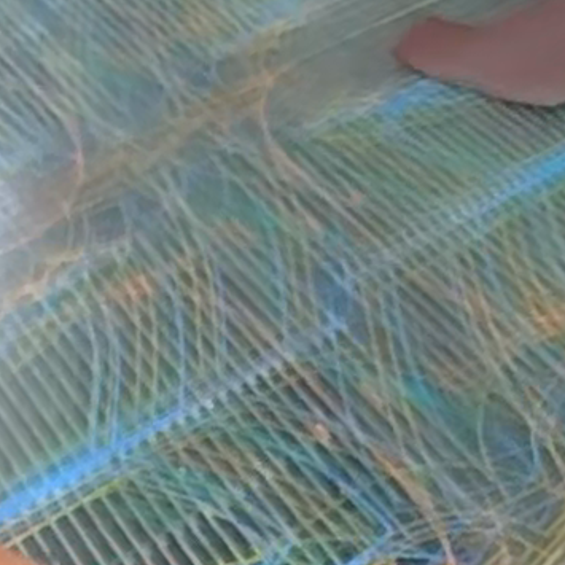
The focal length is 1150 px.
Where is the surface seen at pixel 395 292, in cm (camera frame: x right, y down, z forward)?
(7.0, 0.6, 72.4)

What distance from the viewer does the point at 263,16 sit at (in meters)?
0.92

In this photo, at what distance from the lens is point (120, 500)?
0.63 metres

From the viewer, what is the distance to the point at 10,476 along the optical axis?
25.31 inches

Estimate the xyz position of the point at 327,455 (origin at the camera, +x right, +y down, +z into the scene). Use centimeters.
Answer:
(2.4, 9.5, 64.5)

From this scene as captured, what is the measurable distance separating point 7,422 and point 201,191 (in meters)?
0.21

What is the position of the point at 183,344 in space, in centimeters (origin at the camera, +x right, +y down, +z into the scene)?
(-6.0, 3.7, 70.1)

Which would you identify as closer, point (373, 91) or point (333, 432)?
point (333, 432)

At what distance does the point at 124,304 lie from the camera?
714 mm

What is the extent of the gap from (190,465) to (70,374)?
3.77 inches

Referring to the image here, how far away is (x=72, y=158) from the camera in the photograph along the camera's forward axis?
792mm

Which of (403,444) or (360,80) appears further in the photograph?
(360,80)

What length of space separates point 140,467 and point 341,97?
338 mm

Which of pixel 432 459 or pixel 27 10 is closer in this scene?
pixel 432 459

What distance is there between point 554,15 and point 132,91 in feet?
1.13

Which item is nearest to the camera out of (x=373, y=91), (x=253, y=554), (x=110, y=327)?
(x=253, y=554)

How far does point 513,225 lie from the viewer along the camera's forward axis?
759 mm

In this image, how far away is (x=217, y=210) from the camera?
77.2 cm

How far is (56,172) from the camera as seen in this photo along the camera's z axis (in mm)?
791

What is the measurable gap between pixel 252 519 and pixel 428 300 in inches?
7.24

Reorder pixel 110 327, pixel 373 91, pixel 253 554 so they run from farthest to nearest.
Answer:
pixel 373 91 > pixel 110 327 > pixel 253 554

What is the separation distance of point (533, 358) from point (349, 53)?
315 millimetres

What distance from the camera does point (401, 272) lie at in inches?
28.92
